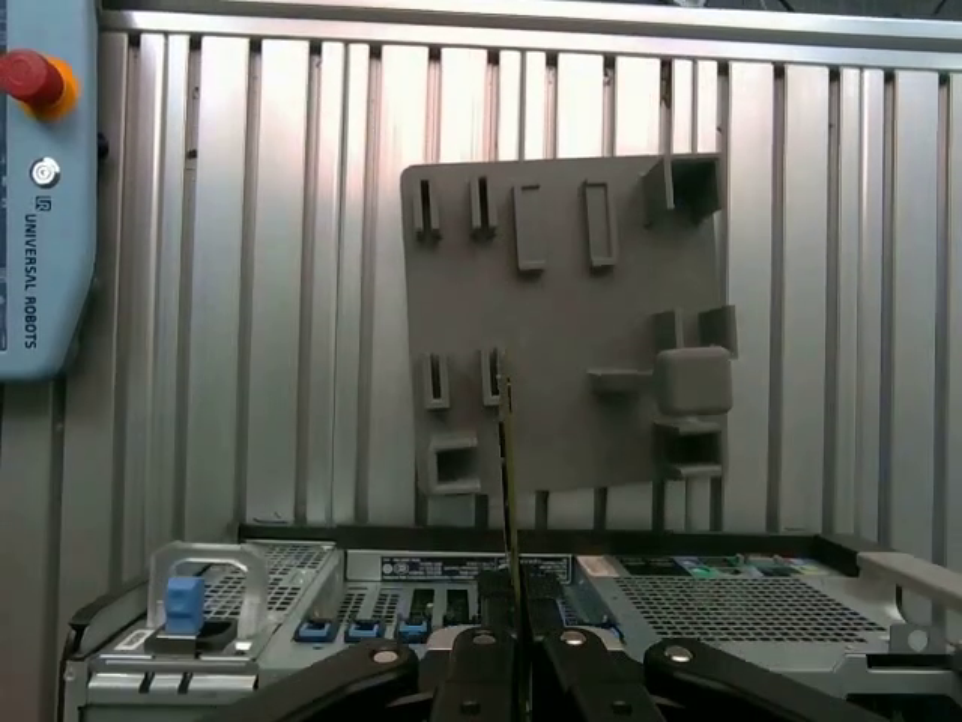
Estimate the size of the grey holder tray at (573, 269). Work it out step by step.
Real span ≈ 21.5 cm
Edge pixels: (563, 161), (580, 486)
Apparent span = √((580 - 563)² + (486 - 161)²) = 325 px
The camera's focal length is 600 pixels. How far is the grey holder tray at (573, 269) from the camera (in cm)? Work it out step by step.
Depth = focal length × real span / apparent span = 600 × 21.5 / 325 = 39.7 cm
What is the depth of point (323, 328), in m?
0.392
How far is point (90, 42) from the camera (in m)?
0.351
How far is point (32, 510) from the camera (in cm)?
38.0
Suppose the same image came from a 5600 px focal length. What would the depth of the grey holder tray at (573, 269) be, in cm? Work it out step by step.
Depth = focal length × real span / apparent span = 5600 × 21.5 / 325 = 370.5 cm
